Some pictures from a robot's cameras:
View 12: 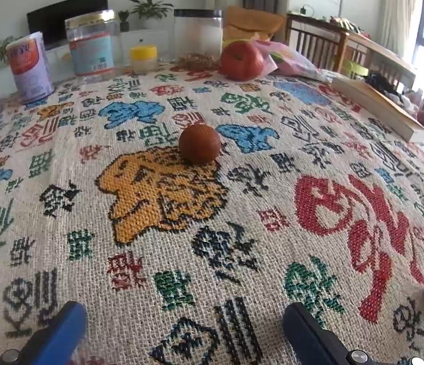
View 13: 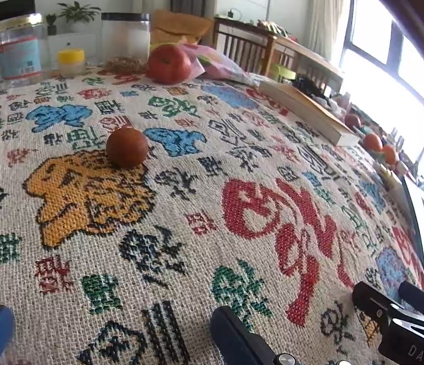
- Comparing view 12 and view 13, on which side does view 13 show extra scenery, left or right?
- right
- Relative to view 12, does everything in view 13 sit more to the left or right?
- left
